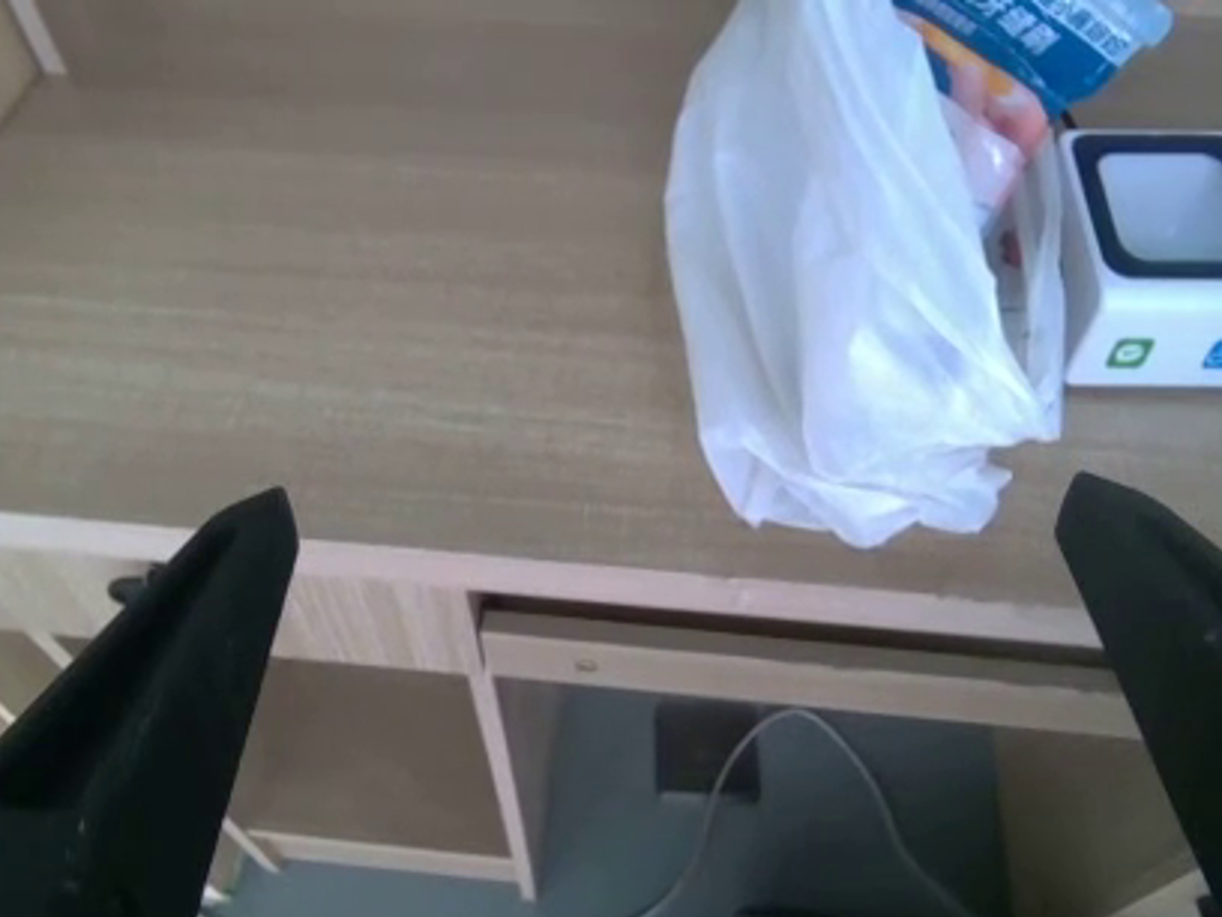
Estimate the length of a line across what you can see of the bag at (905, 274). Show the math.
Real size ≈ 16.1 cm
Edge pixels: (675, 274), (1058, 274)
Size in pixels = 1058 - 675 = 383 px
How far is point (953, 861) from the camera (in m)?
1.006
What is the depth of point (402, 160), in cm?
53.8
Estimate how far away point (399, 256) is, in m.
0.494
